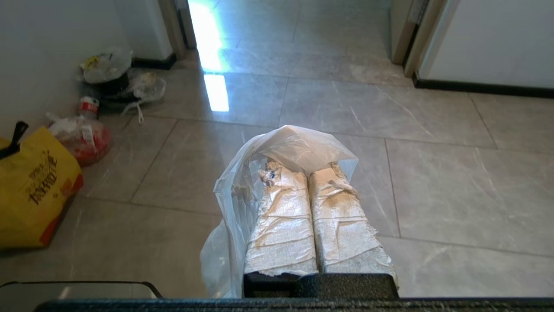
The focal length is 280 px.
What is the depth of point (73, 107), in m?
1.074
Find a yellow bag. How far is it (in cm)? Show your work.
Location: (41, 177)
Edges: (41, 127), (41, 246)
Span in pixels = 246 - 127 = 119 px
Physical span: about 32.5 cm
Depth = focal length * physical span / span in pixels = 280 * 32.5 / 119 = 76.5 cm
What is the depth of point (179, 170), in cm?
96.3
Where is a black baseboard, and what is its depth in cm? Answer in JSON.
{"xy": [479, 88], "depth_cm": 125.2}
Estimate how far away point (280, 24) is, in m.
1.785
